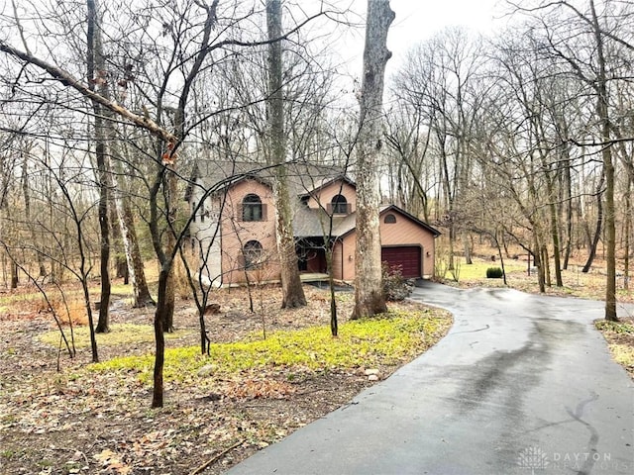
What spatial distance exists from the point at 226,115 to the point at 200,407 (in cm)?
454

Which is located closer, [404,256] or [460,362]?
[460,362]

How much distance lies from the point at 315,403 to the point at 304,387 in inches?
22.5

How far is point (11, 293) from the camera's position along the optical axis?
19781 millimetres

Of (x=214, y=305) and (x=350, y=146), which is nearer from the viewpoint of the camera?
(x=350, y=146)

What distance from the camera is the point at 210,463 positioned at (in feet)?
12.1

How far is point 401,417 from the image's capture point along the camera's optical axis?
4.75 m

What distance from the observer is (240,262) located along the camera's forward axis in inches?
861

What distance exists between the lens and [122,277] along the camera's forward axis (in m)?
27.3

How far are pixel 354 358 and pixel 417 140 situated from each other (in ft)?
99.9

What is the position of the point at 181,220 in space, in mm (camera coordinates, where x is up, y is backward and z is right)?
(685, -16531, -5342)

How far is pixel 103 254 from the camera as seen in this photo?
30.8 ft

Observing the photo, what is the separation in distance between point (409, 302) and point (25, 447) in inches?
523

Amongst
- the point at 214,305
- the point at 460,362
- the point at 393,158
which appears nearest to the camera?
the point at 460,362

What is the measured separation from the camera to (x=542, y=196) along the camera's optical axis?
21.1 m

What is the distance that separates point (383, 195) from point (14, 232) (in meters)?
34.3

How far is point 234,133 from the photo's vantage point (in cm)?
688

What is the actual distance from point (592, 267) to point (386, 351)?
27.0m

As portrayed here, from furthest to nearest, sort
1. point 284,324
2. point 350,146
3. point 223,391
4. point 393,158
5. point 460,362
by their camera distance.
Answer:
point 393,158 → point 284,324 → point 350,146 → point 460,362 → point 223,391

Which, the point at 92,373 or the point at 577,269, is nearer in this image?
the point at 92,373

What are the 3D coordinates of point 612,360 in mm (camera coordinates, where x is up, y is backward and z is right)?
(-2176, -7383, 5218)

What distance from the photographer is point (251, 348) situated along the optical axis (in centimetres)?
809

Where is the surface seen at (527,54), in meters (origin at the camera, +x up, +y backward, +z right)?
(3.24, -7.41, 3.73)
